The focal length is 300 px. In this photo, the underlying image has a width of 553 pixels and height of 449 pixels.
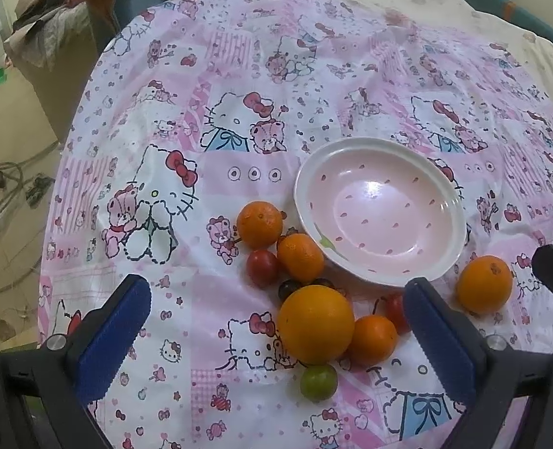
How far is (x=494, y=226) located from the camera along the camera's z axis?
0.32 m

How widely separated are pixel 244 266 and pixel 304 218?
7.2 cm

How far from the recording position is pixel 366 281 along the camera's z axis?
0.806ft

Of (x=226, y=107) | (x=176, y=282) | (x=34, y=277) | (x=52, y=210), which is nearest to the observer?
(x=176, y=282)

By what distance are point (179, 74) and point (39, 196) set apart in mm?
862

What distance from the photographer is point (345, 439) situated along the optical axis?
180 millimetres

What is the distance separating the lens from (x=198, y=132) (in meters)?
0.35

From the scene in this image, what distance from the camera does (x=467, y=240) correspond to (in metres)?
0.30

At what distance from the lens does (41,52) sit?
0.47 m

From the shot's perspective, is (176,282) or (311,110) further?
(311,110)

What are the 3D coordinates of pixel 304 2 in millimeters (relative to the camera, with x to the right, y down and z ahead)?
(72, -548, 592)

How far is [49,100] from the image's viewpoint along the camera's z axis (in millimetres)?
643

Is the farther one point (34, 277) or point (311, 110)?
point (34, 277)

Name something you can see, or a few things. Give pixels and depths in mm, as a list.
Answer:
- empty pink plate (380, 168): 355 mm

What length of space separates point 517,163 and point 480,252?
0.21 metres

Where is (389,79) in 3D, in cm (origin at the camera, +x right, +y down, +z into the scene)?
(21.0, -26.2, 47.4)

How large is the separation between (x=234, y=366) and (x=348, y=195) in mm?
220

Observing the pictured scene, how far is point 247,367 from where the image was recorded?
214mm
